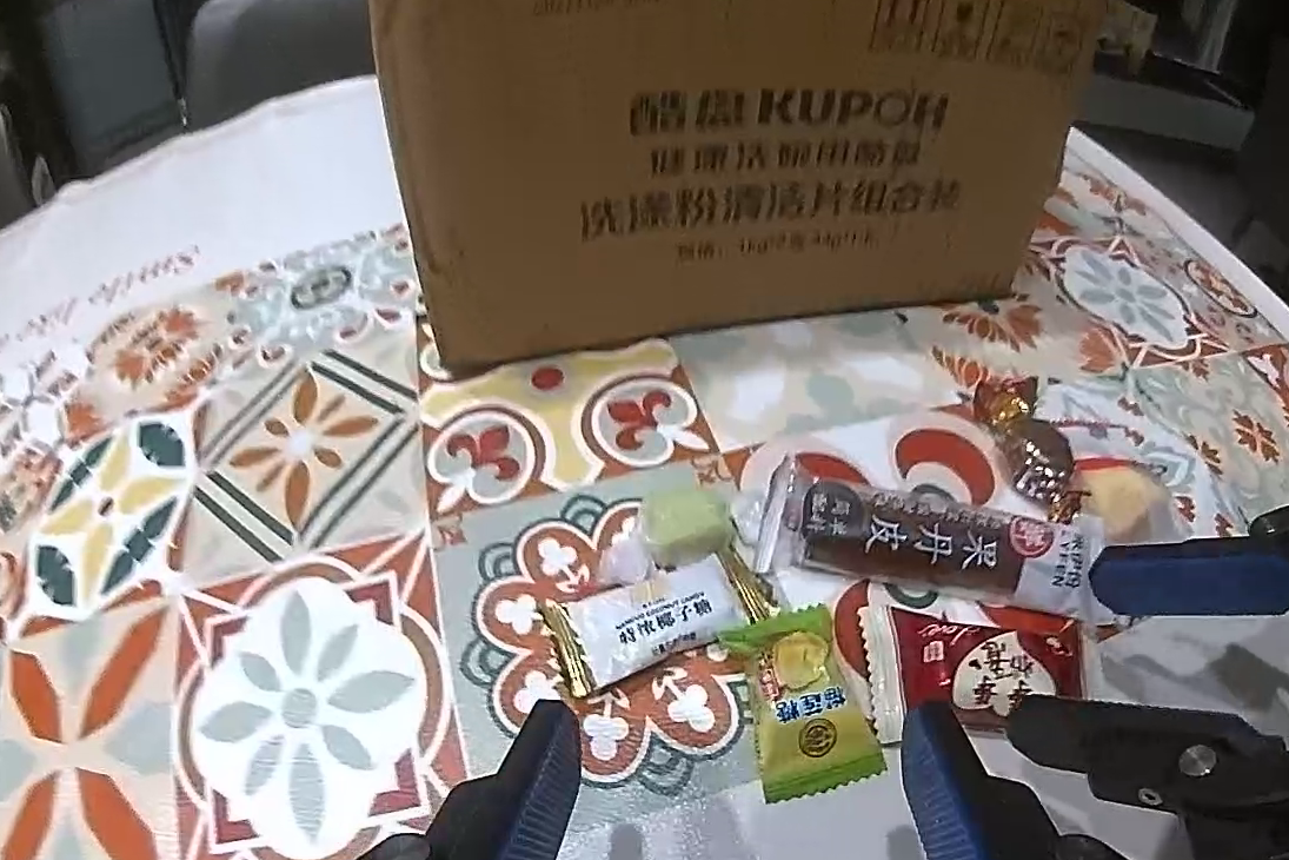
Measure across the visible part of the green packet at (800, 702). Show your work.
True size ≈ 4.5 cm
Edges: (772, 616), (828, 788)
Size in the image = sqrt((828 - 772)^2 + (788 - 616)^2) = 181 px
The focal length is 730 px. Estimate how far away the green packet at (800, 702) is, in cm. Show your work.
Distance from the camera = focal length * true size / size in the image = 730 * 4.5 / 181 = 18.1 cm
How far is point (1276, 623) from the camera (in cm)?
20.3
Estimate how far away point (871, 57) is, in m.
0.179
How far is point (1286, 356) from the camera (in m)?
0.303
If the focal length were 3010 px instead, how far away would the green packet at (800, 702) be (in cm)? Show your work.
Distance from the camera = focal length * true size / size in the image = 3010 * 4.5 / 181 = 74.8 cm
